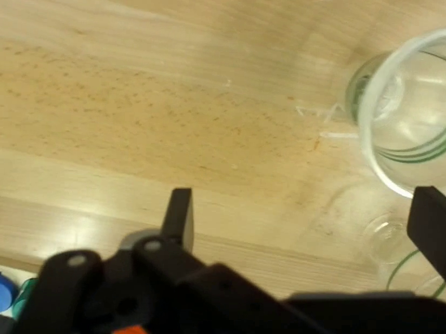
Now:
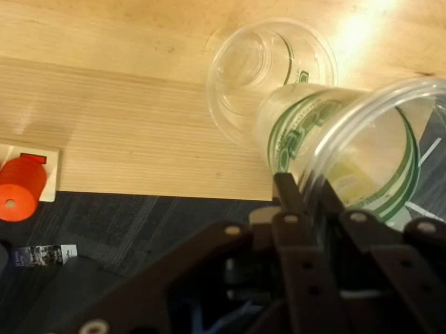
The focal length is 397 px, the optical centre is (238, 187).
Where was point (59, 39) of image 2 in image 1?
[233, 218]
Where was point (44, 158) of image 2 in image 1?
hidden
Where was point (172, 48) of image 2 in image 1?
[332, 231]
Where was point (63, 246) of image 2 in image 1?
hidden
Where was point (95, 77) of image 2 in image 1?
[256, 250]
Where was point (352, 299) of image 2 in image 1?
on the gripper
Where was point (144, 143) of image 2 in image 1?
hidden
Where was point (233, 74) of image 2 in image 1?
[384, 257]
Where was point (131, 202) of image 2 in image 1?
hidden
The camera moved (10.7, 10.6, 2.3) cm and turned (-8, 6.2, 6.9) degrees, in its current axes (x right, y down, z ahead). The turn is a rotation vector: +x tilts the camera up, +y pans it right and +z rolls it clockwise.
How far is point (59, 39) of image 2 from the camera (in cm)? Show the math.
In image 1: (233, 218)
Lens distortion: small
Without the rotation = (233, 218) rotated by (8, -6.2, -6.9) degrees = (190, 166)
Parallax in x = 190 - 59 = 131 px
Pixels from centre = 190 - 238 = -48 px
Depth = (focal length * move right - pixels from centre * move ahead) / parallax = (397 * 10.7 - (-48) * 2.3) / 131 = (4247.9 - (-110.4)) / 131 = 4358.3 / 131 = 33.3 cm
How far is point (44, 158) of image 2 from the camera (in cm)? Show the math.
In image 1: hidden, so can't triangulate
Estimated depth ~ 36.8 cm
